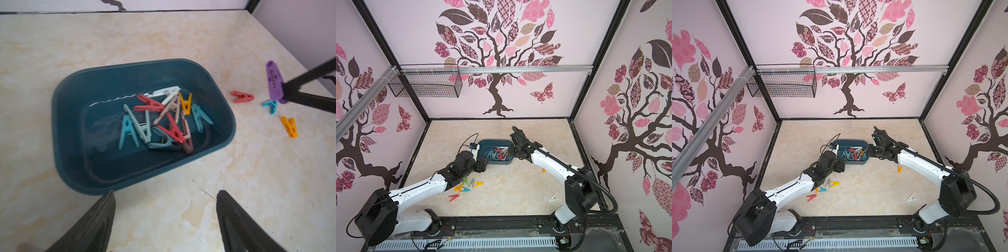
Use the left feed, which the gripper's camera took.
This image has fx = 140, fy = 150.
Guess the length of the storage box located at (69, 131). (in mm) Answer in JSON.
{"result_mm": 246}
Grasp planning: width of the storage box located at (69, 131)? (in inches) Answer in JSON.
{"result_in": 6.5}
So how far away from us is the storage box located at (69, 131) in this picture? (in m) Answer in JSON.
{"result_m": 0.193}
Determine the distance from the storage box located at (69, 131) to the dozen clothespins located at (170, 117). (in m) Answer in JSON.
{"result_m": 0.150}
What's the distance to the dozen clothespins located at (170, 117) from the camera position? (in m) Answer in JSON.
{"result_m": 0.242}
